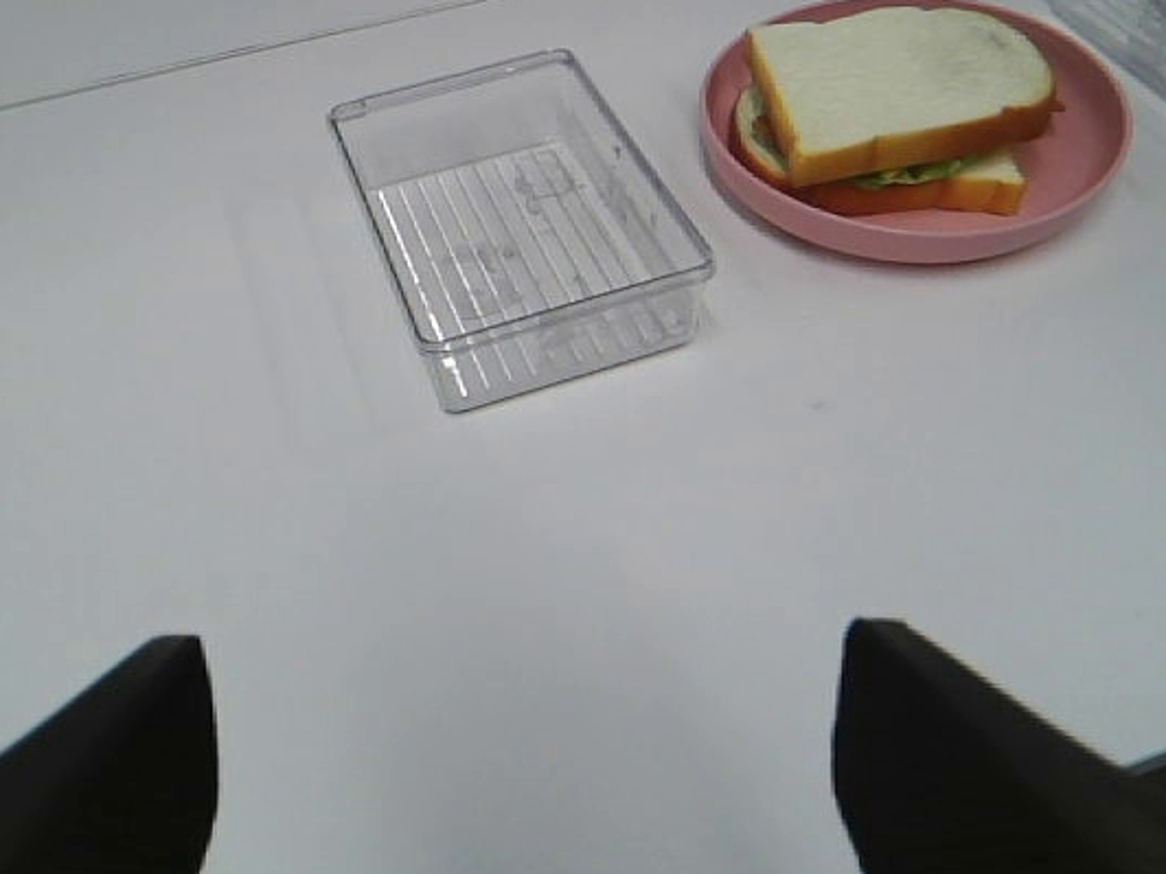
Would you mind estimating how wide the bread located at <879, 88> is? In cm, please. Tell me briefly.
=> The width across the bread located at <879, 88> works out to 13.4 cm.
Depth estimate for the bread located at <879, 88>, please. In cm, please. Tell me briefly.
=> The bread located at <879, 88> is at a depth of 52.1 cm.
